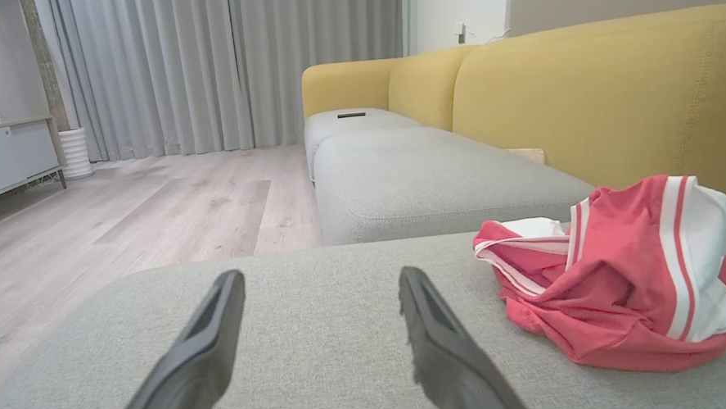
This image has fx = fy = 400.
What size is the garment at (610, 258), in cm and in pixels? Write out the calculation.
Actual size ≈ 13.8 cm
Edge pixels: (592, 193), (643, 370)
Size in the image = √((643 − 592)² + (370 − 193)²) = 184 px
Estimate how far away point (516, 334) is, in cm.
32.6
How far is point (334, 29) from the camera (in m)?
3.550
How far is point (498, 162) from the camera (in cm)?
98.1
